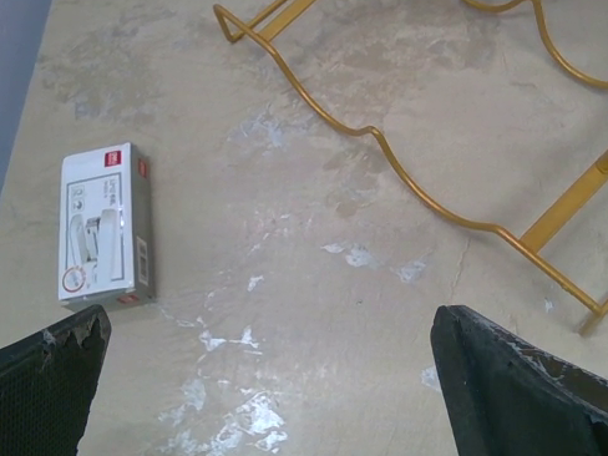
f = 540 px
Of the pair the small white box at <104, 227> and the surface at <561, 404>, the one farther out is the small white box at <104, 227>.
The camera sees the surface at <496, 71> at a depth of 40 cm.
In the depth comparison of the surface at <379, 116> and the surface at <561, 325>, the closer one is the surface at <561, 325>.
